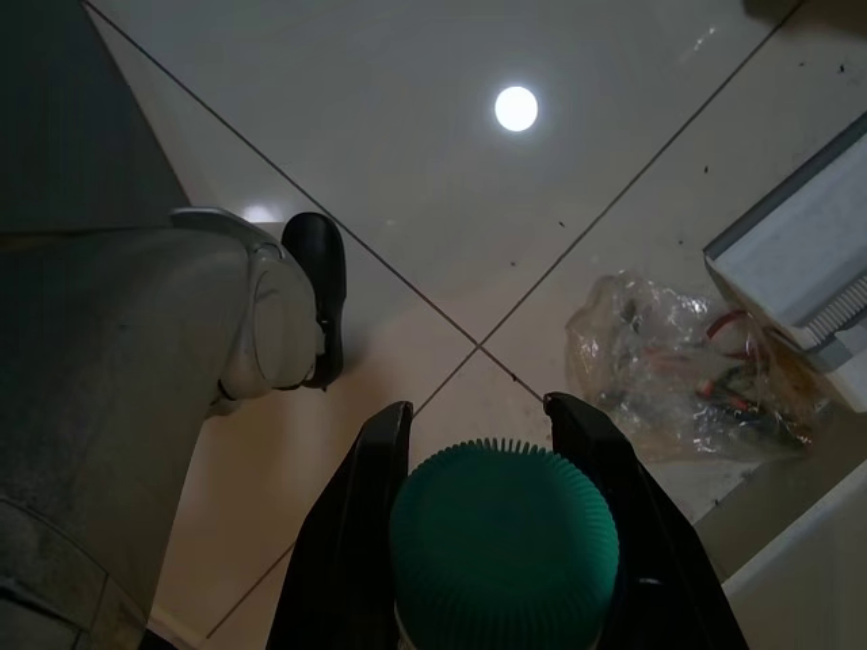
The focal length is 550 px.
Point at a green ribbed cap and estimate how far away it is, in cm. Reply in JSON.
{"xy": [507, 551], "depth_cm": 6.7}
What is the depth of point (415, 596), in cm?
6.6
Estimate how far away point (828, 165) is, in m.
0.55
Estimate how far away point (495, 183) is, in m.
0.59
